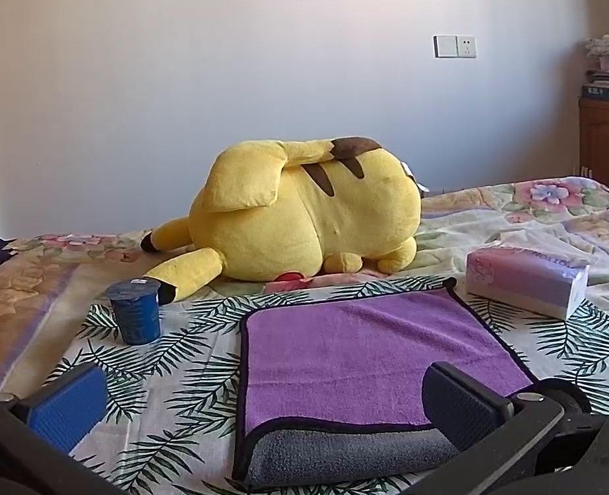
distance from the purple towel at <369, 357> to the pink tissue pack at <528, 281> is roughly 0.229 meters
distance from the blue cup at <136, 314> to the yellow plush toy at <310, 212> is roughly 0.331 meters
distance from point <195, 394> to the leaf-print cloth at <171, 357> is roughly 0.081 meters
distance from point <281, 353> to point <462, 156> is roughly 1.498 meters
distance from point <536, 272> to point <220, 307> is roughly 0.405 meters
